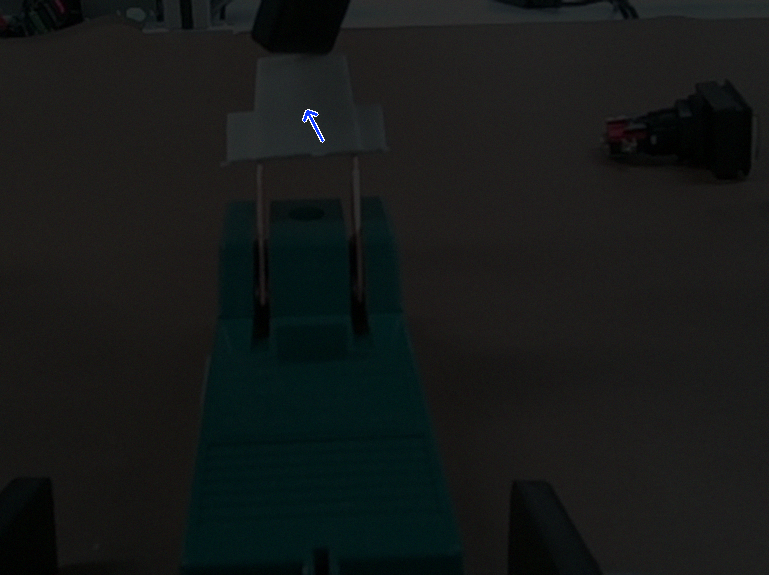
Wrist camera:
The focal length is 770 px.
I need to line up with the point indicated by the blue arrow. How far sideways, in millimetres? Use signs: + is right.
4
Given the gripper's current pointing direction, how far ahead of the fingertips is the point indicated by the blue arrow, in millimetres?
45
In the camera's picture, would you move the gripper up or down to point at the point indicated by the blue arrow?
up
